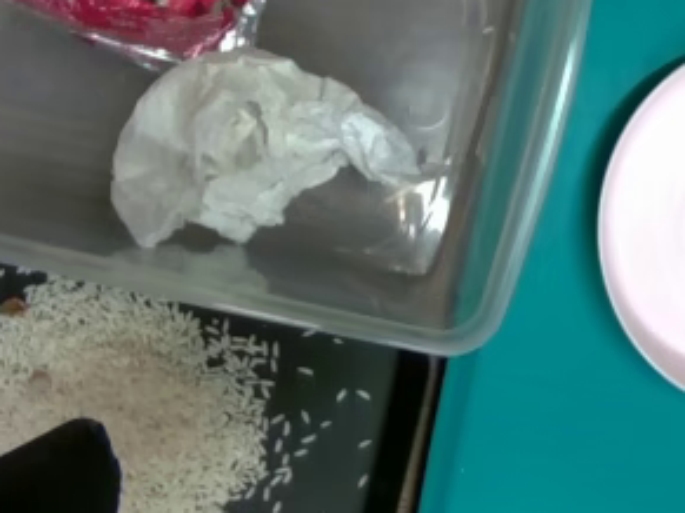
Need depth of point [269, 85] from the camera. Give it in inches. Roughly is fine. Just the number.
13

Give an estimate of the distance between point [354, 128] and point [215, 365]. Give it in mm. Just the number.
131

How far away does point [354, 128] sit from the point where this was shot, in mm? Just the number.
332

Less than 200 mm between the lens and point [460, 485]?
No

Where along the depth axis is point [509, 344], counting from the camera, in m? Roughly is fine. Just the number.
0.38

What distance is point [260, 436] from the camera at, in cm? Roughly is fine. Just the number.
38

